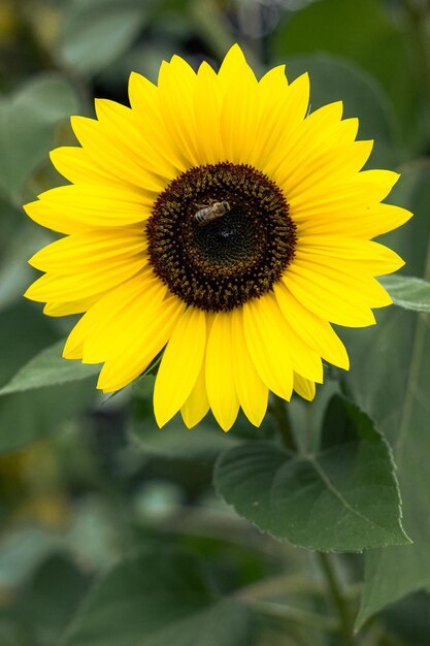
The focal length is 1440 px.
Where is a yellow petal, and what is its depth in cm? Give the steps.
Location: (84, 282)
Edges: (26, 296), (144, 265)
Span in pixels = sqrt((144 - 26)^2 + (296 - 265)^2) = 122 px
Physical span: about 4.2 cm
Depth = focal length * physical span / span in pixels = 1440 * 4.2 / 122 = 49.6 cm
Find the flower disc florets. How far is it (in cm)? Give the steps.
Location: (221, 235)
Edges: (168, 286), (274, 184)
Span in pixels = sqrt((274 - 168)^2 + (286 - 184)^2) = 147 px
Physical span: about 5.2 cm
Depth = focal length * physical span / span in pixels = 1440 * 5.2 / 147 = 50.9 cm
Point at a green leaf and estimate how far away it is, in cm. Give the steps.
Location: (320, 486)
Edges: (215, 482), (396, 490)
Span in pixels = sqrt((396 - 215)^2 + (490 - 482)^2) = 181 px
Physical span: about 6.3 cm
Depth = focal length * physical span / span in pixels = 1440 * 6.3 / 181 = 50.1 cm
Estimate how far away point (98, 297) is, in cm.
49.7
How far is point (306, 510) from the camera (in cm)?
48.9
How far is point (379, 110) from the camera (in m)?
0.639
